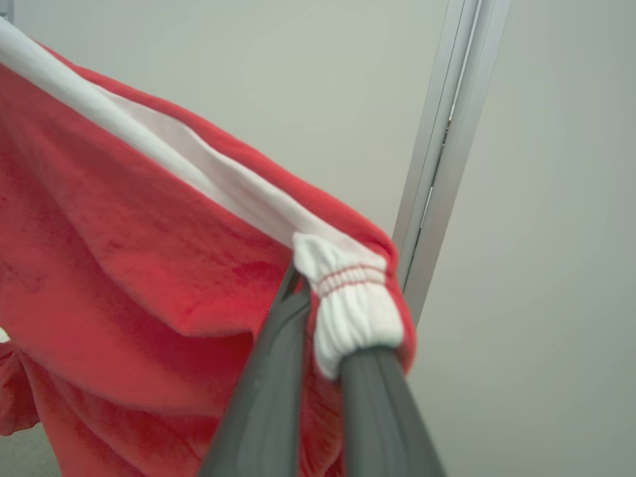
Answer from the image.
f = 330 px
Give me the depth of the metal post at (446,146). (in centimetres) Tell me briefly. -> Looking through the camera, the metal post at (446,146) is about 44.9 centimetres away.
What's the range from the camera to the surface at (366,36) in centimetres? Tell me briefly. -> Measured from the camera, the surface at (366,36) is 45.8 centimetres away.
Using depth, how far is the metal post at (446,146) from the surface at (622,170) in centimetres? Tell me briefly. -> distance from the metal post at (446,146) to the surface at (622,170) is roughly 21.2 centimetres
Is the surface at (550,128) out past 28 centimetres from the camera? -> Yes
